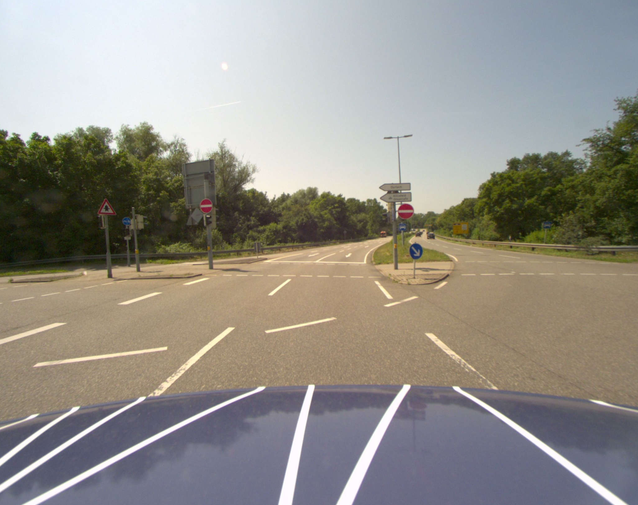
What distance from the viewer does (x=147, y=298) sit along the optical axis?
811cm

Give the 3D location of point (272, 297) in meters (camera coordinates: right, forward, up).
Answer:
(-1.39, 8.23, -1.30)

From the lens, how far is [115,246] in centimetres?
3082

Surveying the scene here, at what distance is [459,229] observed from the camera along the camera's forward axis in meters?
55.3

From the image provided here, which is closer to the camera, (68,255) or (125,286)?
(125,286)

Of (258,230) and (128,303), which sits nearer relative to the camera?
(128,303)

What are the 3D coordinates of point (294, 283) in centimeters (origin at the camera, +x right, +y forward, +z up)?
(-96, 1071, -115)

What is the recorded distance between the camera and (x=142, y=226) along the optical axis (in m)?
15.4

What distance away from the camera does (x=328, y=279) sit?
11.7 metres

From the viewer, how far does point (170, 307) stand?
23.2 feet

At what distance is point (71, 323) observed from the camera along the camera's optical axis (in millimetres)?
5755

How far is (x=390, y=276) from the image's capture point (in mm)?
12407

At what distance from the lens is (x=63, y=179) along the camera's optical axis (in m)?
22.6

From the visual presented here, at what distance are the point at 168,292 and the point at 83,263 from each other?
20744mm

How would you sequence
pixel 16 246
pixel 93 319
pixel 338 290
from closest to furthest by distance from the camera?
pixel 93 319, pixel 338 290, pixel 16 246

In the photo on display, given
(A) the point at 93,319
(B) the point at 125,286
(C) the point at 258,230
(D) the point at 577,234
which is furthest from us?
(C) the point at 258,230

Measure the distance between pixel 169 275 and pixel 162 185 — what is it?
763 inches

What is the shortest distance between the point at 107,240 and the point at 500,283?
29.8m

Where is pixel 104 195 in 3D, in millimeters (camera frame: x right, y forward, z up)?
(-20063, 25593, 5309)

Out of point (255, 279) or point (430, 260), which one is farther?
point (430, 260)

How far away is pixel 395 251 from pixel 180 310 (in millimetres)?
21474

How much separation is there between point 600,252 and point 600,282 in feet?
41.6

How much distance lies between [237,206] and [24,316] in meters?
42.4
